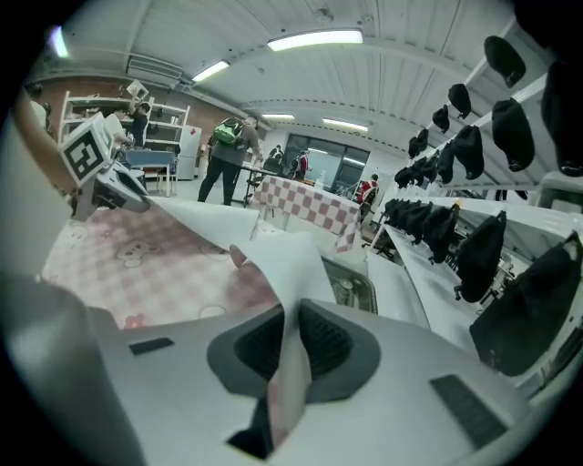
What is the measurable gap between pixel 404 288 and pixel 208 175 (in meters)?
2.737

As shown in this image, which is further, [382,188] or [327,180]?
[327,180]

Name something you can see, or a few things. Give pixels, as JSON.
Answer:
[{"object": "cloth", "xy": [154, 247]}]

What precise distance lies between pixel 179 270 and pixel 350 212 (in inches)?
35.76

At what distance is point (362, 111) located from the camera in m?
2.260

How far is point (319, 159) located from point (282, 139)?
166.4cm

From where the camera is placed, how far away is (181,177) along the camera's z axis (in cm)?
281.8

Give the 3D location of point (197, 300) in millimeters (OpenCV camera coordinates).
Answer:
(-144, 96, 157)

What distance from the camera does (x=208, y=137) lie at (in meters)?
3.191

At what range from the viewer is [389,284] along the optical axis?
3.931 feet

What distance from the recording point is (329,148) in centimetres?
430.5

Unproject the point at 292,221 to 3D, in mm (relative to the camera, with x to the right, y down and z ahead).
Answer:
(-95, -204, 2411)

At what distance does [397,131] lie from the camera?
7.836ft

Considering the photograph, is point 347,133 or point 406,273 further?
point 347,133

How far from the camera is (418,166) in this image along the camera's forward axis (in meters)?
0.828

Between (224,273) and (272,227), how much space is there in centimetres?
24.1

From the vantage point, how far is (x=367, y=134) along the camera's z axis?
332.8cm

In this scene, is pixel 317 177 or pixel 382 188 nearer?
pixel 382 188
